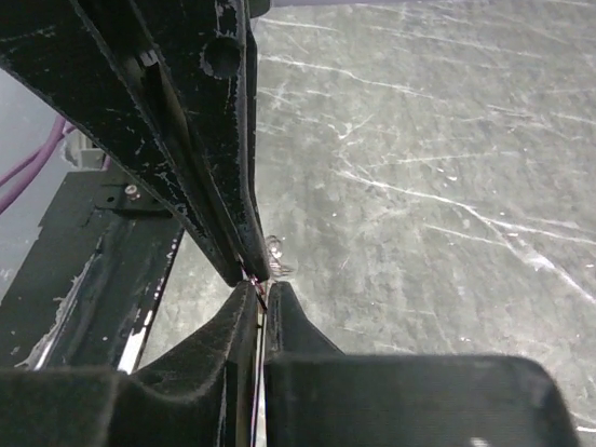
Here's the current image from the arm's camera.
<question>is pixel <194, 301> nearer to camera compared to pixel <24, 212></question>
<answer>Yes.</answer>
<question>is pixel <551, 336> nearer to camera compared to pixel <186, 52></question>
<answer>No.</answer>
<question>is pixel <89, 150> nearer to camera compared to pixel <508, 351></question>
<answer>No.</answer>
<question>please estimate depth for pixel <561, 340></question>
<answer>0.288 m.</answer>
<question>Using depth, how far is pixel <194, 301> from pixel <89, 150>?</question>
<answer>0.209 m.</answer>
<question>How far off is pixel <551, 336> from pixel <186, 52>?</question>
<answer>0.288 m.</answer>
